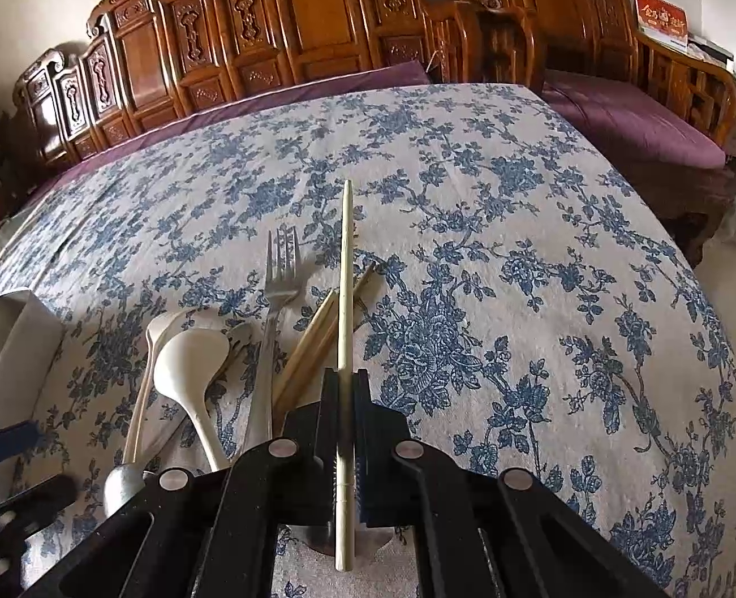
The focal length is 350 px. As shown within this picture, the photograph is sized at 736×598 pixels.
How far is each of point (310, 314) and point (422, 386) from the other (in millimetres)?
83

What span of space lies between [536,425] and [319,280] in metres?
0.160

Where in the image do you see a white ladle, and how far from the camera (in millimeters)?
(192, 359), 172 millimeters

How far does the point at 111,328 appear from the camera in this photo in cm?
23.2

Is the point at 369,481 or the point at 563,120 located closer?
the point at 369,481

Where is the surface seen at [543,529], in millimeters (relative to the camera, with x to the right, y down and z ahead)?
(38, 48, 55)

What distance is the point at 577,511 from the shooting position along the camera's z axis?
0.386ft

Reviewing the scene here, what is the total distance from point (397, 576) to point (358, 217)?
0.240m

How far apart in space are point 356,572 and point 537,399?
0.394ft

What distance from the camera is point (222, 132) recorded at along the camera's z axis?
47.2 centimetres

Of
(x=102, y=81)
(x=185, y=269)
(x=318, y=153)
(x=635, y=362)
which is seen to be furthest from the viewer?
(x=102, y=81)

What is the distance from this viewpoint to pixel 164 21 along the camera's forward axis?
0.804m

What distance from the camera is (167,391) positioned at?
0.163 metres

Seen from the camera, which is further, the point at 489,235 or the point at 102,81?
the point at 102,81

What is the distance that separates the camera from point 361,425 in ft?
0.299

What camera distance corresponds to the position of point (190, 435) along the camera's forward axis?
0.169 meters

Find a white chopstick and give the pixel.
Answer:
[345, 309]

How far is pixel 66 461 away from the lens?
0.156 metres

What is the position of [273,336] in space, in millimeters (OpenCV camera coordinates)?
(-57, 23, 207)

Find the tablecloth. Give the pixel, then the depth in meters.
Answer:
[516,281], 0.208 meters

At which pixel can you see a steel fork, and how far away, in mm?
(282, 275), 240 mm

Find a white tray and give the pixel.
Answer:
(1, 348)
